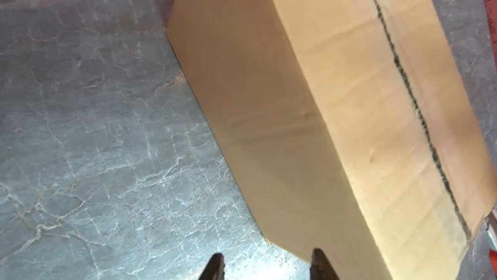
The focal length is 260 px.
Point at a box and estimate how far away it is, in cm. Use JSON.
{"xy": [305, 30], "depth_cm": 12.4}
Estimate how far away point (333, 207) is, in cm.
14.4
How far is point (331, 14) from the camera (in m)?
0.133
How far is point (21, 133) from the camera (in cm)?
19.3
